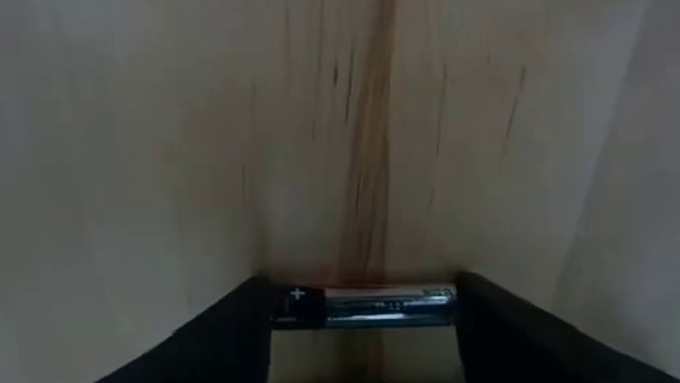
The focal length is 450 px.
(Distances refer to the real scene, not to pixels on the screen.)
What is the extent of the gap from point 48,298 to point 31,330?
1.2 centimetres

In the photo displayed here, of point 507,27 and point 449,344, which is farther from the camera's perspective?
point 449,344

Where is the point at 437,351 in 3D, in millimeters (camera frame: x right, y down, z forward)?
(25, 42, 118)

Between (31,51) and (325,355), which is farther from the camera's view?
(325,355)

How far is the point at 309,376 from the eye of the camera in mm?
119

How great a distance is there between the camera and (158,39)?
0.080 meters

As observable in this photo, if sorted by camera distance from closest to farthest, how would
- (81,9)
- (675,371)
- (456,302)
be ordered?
(81,9) < (456,302) < (675,371)

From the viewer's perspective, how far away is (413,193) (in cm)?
9.8

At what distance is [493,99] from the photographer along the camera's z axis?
0.296 feet

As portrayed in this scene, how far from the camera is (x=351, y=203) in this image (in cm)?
9.7

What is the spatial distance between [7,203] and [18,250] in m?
0.012

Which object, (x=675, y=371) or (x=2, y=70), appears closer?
(x=2, y=70)

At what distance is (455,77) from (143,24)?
5.7 cm

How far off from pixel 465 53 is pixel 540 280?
0.191 ft

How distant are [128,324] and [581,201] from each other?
4.28 inches

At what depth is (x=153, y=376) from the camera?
0.191 feet

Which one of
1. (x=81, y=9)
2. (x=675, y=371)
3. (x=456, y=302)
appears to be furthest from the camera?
(x=675, y=371)

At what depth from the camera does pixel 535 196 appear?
0.100 m

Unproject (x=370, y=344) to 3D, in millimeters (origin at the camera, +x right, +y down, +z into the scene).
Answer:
(8, 39, 116)

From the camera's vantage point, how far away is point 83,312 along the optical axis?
0.104 m

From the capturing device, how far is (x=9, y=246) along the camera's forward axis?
0.311ft

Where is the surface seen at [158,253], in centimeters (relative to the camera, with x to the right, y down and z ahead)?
(-4.0, 1.4, 9.9)
